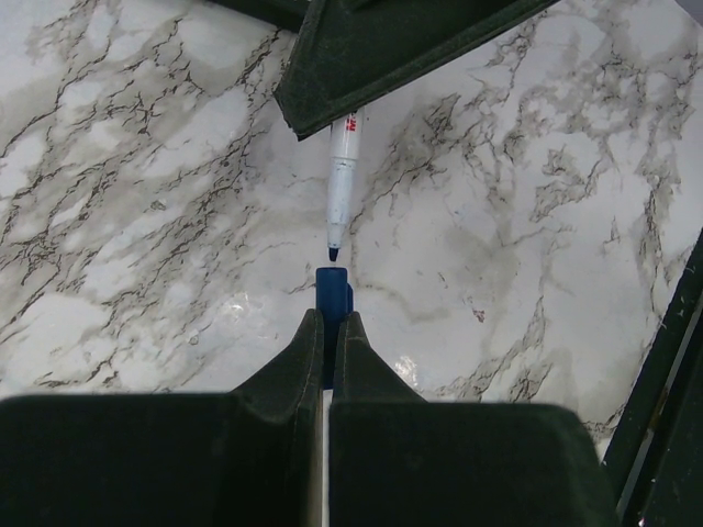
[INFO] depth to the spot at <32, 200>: 19.7 centimeters
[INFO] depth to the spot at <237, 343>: 20.6 centimeters
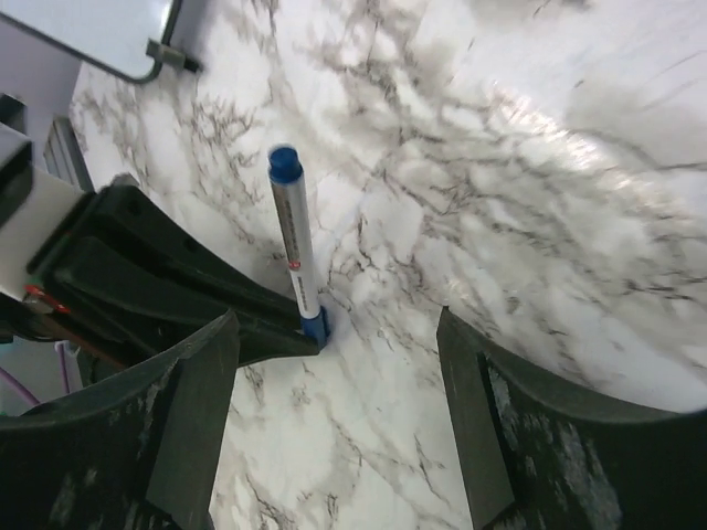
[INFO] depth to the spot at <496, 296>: 18.2 centimeters
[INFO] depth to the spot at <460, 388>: 11.8 centimeters
